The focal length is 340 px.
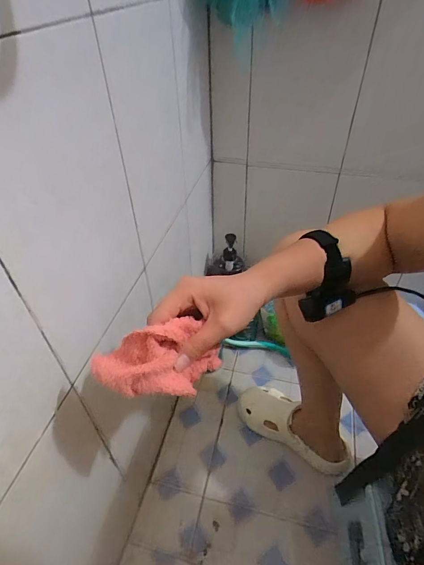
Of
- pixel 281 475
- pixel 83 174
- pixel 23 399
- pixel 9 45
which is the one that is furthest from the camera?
pixel 281 475

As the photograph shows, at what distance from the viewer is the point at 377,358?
481mm

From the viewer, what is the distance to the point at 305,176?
80.2 centimetres

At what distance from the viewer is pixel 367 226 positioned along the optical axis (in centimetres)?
43.1

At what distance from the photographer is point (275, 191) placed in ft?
2.759

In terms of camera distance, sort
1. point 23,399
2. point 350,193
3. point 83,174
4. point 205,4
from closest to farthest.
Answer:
1. point 23,399
2. point 83,174
3. point 205,4
4. point 350,193

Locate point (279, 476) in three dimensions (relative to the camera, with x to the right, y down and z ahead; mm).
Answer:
(145, 418, 741)

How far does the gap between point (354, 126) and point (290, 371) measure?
0.611m

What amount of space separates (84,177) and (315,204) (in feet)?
2.073

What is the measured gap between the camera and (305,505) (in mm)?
700

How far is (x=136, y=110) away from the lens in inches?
25.10

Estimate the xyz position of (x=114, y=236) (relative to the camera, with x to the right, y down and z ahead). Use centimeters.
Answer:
(-12.5, -6.0, 44.4)

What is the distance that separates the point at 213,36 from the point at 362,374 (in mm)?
631

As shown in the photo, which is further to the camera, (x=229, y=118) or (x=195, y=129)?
(x=229, y=118)

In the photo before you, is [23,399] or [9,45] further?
[23,399]

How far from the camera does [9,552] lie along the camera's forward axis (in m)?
0.315

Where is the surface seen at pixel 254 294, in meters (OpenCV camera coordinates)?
(0.044, 0.013, 0.357)

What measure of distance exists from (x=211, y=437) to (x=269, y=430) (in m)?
0.134

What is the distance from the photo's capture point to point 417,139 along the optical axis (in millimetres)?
759

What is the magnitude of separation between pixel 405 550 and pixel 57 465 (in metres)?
0.412

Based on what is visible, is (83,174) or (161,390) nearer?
(161,390)

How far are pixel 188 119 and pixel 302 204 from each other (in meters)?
0.342

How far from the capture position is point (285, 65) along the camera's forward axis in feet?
2.204
